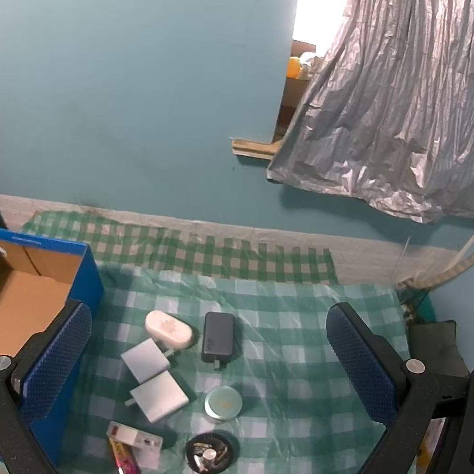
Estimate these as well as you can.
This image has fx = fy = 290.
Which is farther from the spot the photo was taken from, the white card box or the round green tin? The round green tin
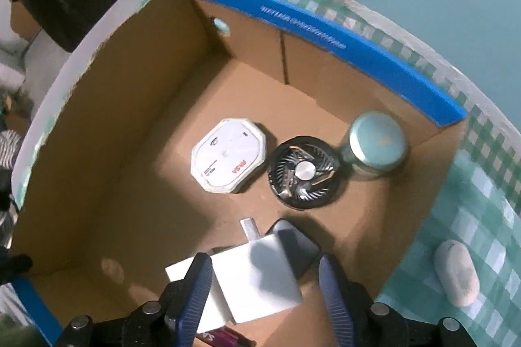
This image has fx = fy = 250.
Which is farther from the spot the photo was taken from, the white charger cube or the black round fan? The black round fan
